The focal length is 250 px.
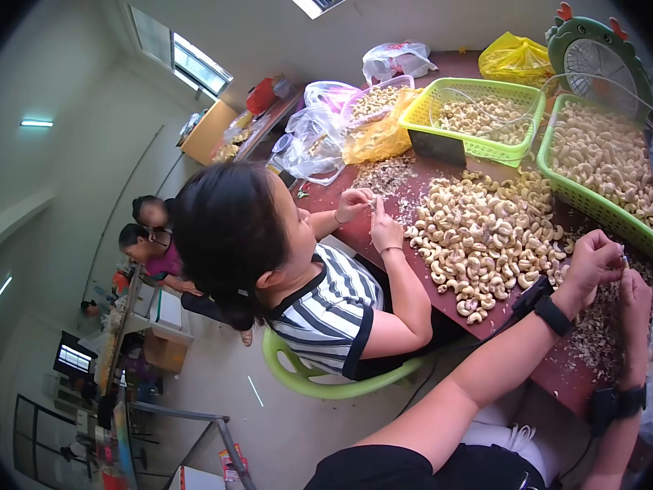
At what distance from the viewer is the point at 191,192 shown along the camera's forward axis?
10.54 inches

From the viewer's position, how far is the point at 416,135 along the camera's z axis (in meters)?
0.559

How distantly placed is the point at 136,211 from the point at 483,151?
161.5 centimetres

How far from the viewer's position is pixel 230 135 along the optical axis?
75.58 inches

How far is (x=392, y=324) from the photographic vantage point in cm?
38.4

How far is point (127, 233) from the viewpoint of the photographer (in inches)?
48.34

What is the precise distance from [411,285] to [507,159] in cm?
31.9

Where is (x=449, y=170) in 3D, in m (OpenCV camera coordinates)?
(0.274, -0.170, 0.496)

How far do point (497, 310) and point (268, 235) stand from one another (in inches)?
13.88

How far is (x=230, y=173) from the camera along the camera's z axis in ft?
0.908

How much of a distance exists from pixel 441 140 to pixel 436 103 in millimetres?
129

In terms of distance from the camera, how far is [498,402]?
306 mm

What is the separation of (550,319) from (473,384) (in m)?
0.130

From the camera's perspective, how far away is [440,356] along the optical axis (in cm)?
42.9

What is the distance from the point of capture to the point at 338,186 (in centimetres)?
72.0

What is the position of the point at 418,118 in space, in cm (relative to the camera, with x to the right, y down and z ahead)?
(23.8, -33.1, 56.5)

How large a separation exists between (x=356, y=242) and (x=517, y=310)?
0.376 meters

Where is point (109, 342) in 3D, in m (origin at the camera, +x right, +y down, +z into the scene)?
(-2.511, 1.076, 1.910)
